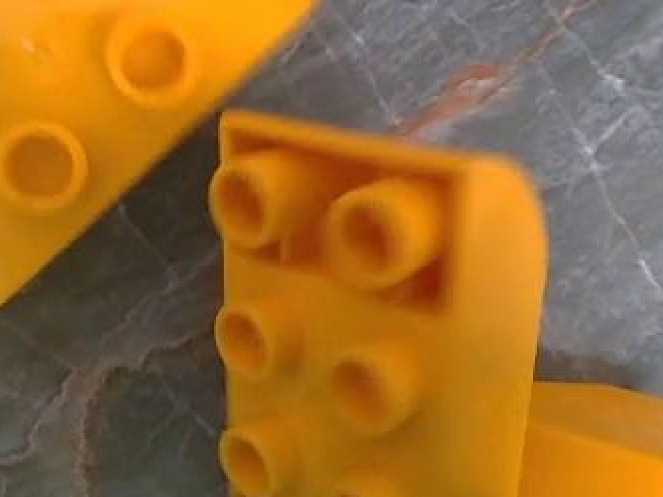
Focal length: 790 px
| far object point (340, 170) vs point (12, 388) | Point (12, 388) |
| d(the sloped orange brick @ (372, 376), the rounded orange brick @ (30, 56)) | 4.7 centimeters |
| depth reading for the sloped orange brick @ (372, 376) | 7.9 centimeters |
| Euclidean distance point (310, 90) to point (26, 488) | 6.7 centimeters |
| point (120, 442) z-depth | 10.8 centimeters |
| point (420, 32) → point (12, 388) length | 7.4 centimeters |
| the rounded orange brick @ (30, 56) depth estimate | 7.6 centimeters |
